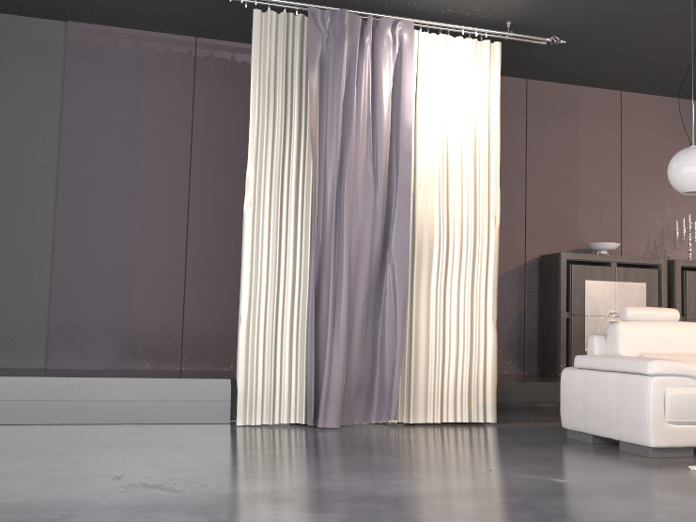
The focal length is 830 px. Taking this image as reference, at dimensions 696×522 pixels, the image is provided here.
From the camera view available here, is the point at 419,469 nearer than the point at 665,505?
No

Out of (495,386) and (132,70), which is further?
(132,70)

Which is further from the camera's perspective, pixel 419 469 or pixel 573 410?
pixel 573 410

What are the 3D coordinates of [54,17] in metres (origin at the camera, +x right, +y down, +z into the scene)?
(-2.27, -1.88, 6.45)

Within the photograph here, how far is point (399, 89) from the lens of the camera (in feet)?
19.2

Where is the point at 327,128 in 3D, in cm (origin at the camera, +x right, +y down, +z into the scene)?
(-14, -91, 567)

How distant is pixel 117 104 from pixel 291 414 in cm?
285

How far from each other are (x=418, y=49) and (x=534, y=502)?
3785mm

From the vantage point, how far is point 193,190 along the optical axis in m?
6.69

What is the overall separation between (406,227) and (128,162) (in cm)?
234

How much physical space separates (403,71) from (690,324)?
2583 mm

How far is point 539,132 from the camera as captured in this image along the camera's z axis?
25.0 ft

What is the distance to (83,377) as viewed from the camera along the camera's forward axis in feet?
17.7

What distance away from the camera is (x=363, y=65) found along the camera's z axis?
5.74 metres

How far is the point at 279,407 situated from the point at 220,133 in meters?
2.42

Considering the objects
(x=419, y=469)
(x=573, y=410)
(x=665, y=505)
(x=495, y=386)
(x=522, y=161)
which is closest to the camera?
(x=665, y=505)

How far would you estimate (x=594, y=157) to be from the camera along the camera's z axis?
7756 millimetres

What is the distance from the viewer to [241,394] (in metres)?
5.51

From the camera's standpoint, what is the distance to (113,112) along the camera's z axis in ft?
21.5

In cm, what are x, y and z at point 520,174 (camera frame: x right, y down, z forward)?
(157, -79, 753)

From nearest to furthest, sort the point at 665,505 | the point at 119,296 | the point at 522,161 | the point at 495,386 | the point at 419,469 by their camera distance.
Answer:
the point at 665,505
the point at 419,469
the point at 495,386
the point at 119,296
the point at 522,161

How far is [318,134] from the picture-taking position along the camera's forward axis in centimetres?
569

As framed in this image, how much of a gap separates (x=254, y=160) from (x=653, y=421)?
301cm
